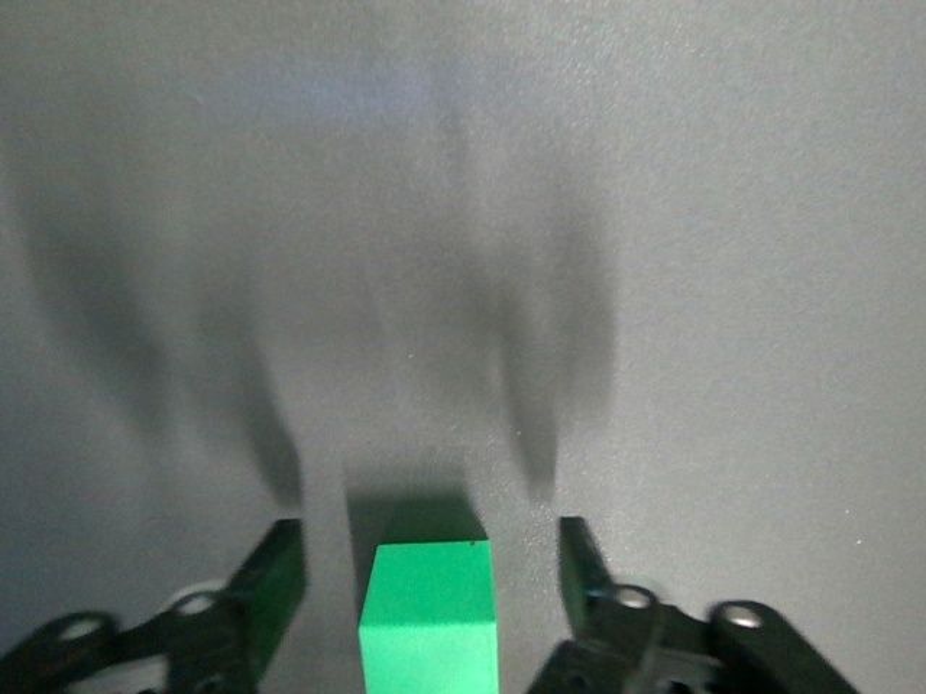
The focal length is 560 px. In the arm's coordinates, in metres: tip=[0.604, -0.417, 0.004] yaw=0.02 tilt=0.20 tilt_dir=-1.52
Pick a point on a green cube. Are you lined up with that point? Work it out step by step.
Green cube: pixel (428, 615)
Spot straight below the gripper: (432, 565)
Offset right in the picture: about 0.000 m
Offset up in the picture: about 0.001 m
Picture right, in the arm's axes = (cos(yaw), sin(yaw)) = (cos(0.02), sin(0.02)) = (1.000, 0.020)
Picture up, in the arm's axes = (-sin(yaw), cos(yaw)) = (-0.020, 1.000)
Move = offset right * picture right + offset up * picture up = 0.000 * (1.000, 0.020) + 0.001 * (-0.020, 1.000) = (0.000, 0.001) m
Goal = tip + move = (0.604, -0.417) + (0.000, 0.001) = (0.604, -0.416) m
Length of the move = sqrt(0.000^2 + 0.001^2) = 0.001 m
Lined up (within 0.02 m)? 0.001 < 0.02, so yes
